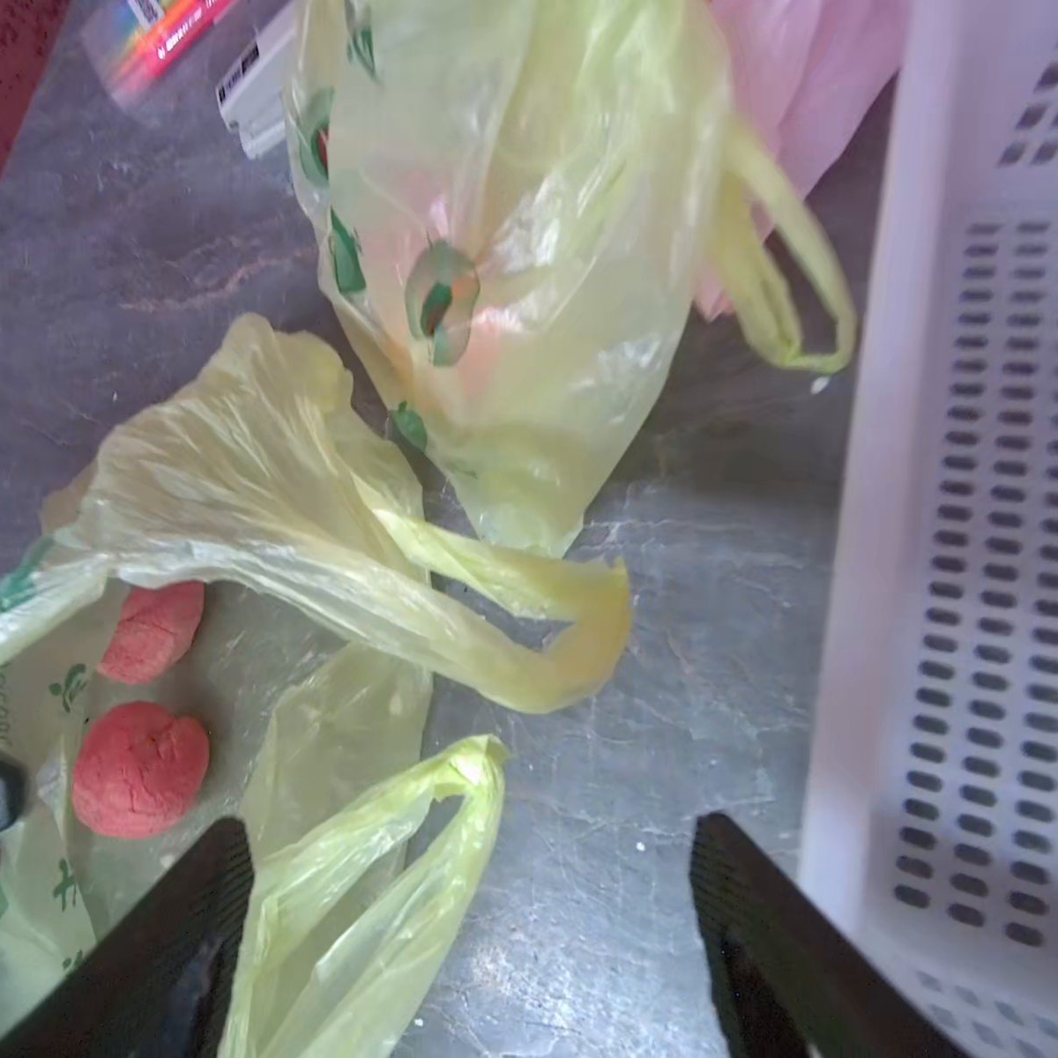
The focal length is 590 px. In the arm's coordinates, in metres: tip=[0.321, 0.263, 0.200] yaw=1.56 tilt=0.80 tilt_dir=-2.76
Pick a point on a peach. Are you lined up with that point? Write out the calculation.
Peach: pixel (141, 768)
Going straight down, the gripper lands at: (618, 752)
Offset right in the picture ≈ -0.216 m
Offset up in the picture ≈ -0.011 m
Picture right, in the arm's axes = (cos(yaw), sin(yaw)) = (cos(1.56), sin(1.56)) = (0.011, 1.000)
Picture up, in the arm's axes = (-sin(yaw), cos(yaw)) = (-1.000, 0.011)
Move = offset right · picture right + offset up · picture up = -0.216 · (0.011, 1.000) + (-0.011) · (-1.000, 0.011) = (0.009, -0.216) m
Target = tip + move = (0.321, 0.263) + (0.009, -0.216) = (0.330, 0.047) m
Distance to move = √(0.009² + (-0.216)²) = 0.216 m
Lined up (within 0.02 m)? 0.216 ≥ 0.02, so no
